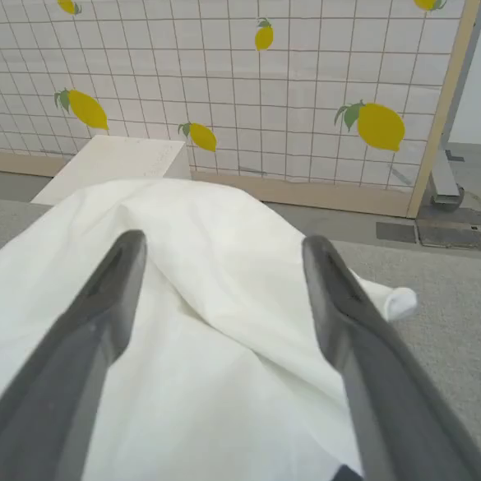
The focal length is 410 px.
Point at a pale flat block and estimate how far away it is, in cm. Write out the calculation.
Position in the image: (119, 164)
Edge pixels: (57, 173), (186, 147)
Size in pixels = sqrt((186 - 57)^2 + (173 - 147)^2) = 132 px
Physical size: about 26.6 cm
Distance from the camera = focal length * physical size / size in pixels = 410 * 26.6 / 132 = 82.6 cm
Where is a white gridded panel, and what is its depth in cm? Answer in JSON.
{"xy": [175, 36], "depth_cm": 70.6}
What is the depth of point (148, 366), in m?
0.197
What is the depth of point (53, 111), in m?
0.901
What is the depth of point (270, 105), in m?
0.735
